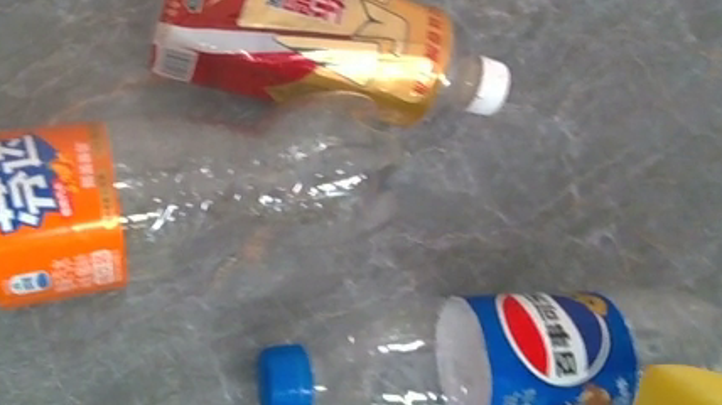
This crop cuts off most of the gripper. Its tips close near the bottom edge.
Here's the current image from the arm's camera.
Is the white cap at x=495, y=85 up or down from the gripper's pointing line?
down
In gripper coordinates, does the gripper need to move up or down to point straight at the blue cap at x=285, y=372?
down
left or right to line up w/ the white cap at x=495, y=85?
right
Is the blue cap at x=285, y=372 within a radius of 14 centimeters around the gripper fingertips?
nope
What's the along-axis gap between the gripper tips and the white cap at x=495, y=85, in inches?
10.1 inches
